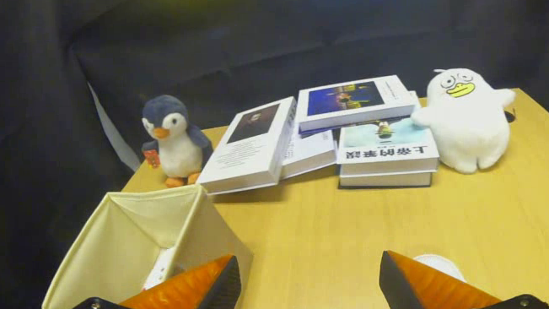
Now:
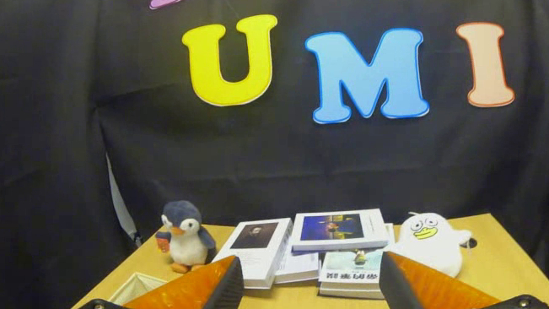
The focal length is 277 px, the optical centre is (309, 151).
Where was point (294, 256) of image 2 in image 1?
[303, 138]
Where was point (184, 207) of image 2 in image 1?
[165, 101]
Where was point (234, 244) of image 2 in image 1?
[232, 137]
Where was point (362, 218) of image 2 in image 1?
[378, 85]
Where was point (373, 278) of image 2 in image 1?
[404, 156]
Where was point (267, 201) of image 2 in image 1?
[267, 92]
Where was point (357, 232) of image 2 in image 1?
[376, 99]
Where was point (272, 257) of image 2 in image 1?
[276, 142]
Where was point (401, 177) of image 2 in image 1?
[416, 44]
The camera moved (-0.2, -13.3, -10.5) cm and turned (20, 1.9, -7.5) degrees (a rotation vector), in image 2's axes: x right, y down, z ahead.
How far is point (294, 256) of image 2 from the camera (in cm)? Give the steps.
In image 1: (303, 138)
Lens distortion: too large to triangulate
Depth: about 63.1 cm
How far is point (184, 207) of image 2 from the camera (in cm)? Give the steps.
In image 1: (165, 101)
Lens distortion: too large to triangulate
Depth: about 63.3 cm
